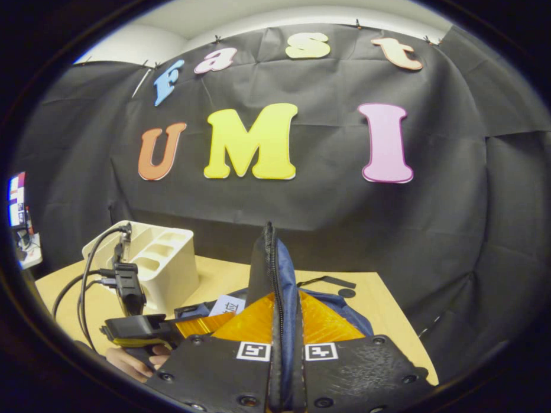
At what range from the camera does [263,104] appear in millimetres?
631

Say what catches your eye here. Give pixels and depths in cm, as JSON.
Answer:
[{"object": "schoolbag", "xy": [274, 275], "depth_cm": 13.5}]

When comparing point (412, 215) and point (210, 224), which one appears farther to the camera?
point (210, 224)

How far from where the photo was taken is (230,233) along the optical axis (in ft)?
2.292

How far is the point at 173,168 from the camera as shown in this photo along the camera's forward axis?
29.69 inches

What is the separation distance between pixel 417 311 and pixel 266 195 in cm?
83.8

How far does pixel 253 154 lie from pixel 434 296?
0.957 m

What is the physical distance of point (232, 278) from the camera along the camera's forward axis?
1.966ft

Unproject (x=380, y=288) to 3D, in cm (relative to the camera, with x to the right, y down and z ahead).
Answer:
(35.4, 30.6, 53.3)

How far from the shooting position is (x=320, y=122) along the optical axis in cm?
58.1

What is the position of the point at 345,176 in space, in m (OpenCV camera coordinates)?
(0.215, -0.107, 0.569)

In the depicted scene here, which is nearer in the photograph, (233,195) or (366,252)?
(366,252)

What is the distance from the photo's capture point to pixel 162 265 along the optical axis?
35.6 centimetres

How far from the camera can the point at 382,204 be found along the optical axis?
547 mm

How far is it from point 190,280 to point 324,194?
1.646 feet

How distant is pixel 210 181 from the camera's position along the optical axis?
0.712m

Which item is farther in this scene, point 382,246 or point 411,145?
point 382,246
